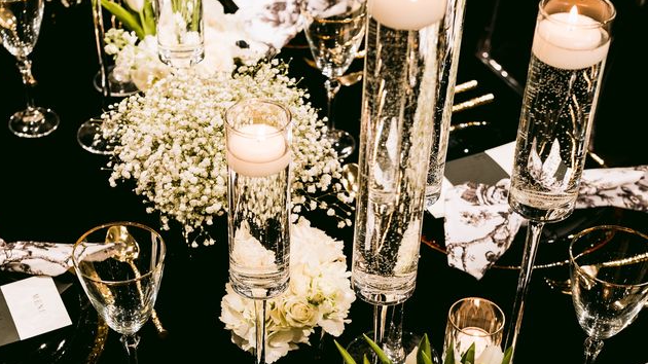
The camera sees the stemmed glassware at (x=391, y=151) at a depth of 1.26 m.
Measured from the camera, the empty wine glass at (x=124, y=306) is 1.38 m away.
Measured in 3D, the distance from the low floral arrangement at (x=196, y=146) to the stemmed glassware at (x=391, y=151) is 0.36 m.
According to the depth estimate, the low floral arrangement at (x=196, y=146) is 1.57 m from the camera.
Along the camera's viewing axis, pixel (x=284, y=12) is 1.92 m out.
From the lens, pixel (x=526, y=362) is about 1.50 m away.
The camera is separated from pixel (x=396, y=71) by 1.22 m.
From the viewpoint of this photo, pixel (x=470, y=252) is 1.57 m away.
